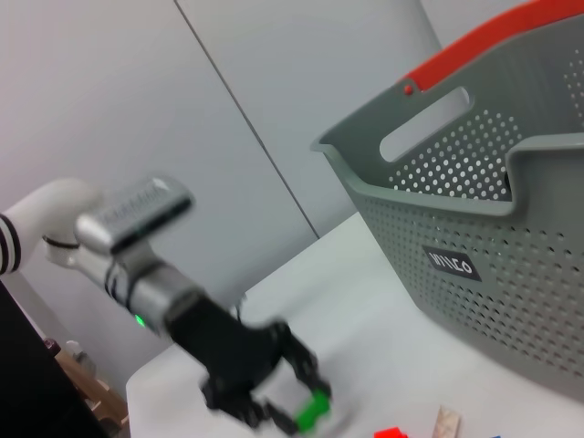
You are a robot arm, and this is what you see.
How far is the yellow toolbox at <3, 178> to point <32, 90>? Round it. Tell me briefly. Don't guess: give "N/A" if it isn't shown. N/A
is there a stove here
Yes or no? No
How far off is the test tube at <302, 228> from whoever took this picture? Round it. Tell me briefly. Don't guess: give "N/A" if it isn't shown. N/A
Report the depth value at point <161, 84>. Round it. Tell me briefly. Point <161, 84> sits about 0.81 m away.
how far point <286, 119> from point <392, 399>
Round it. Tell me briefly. It's about 0.54 m.
